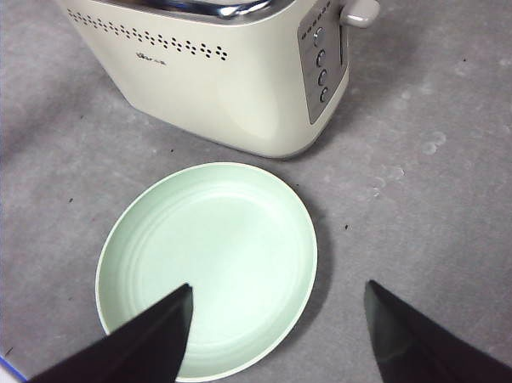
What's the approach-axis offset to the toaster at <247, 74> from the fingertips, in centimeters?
20.5 cm

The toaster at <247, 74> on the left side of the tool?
yes

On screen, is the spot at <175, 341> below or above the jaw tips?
below

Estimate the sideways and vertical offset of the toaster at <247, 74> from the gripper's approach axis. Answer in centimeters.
left by 2.4 cm, up by 5.8 cm

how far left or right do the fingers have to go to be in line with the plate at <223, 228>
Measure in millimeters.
left by 54 mm

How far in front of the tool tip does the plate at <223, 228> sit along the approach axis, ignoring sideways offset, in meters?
0.236 m

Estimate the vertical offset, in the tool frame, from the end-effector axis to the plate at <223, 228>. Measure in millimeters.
down by 88 mm

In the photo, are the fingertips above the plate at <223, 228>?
no

